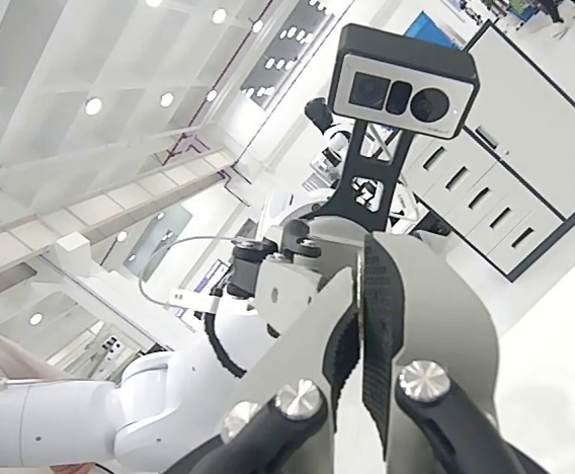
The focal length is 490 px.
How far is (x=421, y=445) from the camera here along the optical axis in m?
0.078

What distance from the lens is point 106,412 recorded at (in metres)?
0.518

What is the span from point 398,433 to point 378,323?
30 mm

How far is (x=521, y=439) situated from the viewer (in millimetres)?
374

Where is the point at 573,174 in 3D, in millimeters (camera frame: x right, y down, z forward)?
(1235, -279, 1970)

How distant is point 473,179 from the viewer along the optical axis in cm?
207.5

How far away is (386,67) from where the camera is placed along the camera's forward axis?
22.0 centimetres

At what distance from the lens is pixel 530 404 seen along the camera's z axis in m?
0.392

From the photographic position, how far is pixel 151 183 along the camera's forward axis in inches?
234.11

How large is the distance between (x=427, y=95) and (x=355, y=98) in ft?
0.110

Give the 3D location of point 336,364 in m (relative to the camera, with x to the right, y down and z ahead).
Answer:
(0.011, 0.027, 0.101)

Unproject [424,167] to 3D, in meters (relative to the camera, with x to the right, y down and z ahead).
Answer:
(0.618, -0.317, 2.111)

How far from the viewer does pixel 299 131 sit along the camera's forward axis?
5.563 metres

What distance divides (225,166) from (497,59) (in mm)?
4248

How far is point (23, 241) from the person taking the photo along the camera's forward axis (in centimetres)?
478.6

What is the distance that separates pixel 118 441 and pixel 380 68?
450 mm
